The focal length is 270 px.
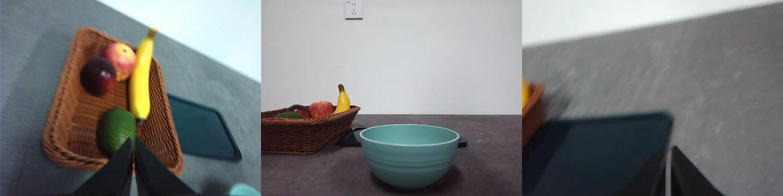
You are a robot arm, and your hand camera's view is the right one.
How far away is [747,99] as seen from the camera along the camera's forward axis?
0.430 m

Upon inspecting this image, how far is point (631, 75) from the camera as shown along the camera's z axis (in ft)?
1.936

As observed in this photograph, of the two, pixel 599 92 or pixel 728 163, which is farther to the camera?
pixel 599 92

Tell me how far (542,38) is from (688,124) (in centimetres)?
66.0

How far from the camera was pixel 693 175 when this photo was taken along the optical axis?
0.094 meters

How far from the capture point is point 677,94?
493 millimetres

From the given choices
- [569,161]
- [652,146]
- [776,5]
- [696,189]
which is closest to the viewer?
[696,189]

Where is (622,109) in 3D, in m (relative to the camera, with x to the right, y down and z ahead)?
(-0.055, 0.021, 0.510)

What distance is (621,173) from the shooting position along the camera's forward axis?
1.299ft

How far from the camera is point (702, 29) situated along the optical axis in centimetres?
65.0

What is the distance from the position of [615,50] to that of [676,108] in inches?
12.36

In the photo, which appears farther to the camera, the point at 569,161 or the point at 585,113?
the point at 585,113

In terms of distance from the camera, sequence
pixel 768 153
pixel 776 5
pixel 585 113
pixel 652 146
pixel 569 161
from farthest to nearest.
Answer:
pixel 776 5
pixel 585 113
pixel 569 161
pixel 652 146
pixel 768 153

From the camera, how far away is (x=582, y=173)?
0.420 meters

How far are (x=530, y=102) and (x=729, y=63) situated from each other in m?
0.372

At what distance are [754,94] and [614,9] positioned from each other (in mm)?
487

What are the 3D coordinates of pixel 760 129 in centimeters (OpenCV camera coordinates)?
(15.3, 4.4, 38.0)

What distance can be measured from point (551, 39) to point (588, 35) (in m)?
0.134

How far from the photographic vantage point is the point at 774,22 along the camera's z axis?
0.577 meters

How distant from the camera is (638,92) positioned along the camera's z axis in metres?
0.533

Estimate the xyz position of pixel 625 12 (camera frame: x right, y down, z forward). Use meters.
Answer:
(-0.074, -0.238, 0.757)

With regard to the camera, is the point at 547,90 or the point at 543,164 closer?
the point at 543,164

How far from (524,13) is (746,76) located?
0.699 meters
